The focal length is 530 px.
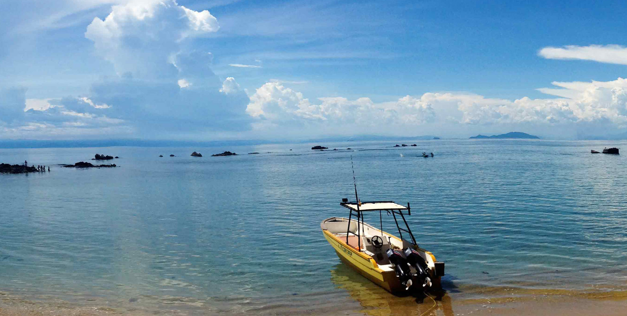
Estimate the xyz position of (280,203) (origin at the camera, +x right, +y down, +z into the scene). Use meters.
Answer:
(-3.16, 4.19, 48.33)

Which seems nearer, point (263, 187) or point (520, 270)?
point (520, 270)

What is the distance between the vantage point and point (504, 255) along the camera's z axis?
85.1 ft

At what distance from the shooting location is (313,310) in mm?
18406

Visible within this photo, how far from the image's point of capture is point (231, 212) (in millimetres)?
43037

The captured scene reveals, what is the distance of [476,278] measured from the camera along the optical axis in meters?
22.2

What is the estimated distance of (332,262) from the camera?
25100 millimetres

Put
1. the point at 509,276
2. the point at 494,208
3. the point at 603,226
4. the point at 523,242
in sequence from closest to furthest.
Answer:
1. the point at 509,276
2. the point at 523,242
3. the point at 603,226
4. the point at 494,208

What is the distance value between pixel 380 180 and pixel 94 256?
5294cm

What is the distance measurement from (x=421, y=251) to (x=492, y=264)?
4.88m

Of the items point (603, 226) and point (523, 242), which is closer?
point (523, 242)

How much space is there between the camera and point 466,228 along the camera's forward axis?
32944 mm

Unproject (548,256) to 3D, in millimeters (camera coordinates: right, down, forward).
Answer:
(11062, 4651, 25889)

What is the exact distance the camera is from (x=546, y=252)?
2660cm

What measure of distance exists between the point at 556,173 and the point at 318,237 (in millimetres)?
56237

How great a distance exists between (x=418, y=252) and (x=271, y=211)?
77.4 feet

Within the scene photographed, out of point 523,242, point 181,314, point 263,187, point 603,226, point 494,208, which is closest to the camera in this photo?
point 181,314

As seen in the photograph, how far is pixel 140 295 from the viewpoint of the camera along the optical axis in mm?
19982

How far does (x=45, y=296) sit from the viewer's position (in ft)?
64.3

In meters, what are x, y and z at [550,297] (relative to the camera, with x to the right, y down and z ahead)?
(8.47, 5.03, 19.69)

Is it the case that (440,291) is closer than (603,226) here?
Yes

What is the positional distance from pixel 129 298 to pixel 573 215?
3124cm

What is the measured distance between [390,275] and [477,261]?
273 inches
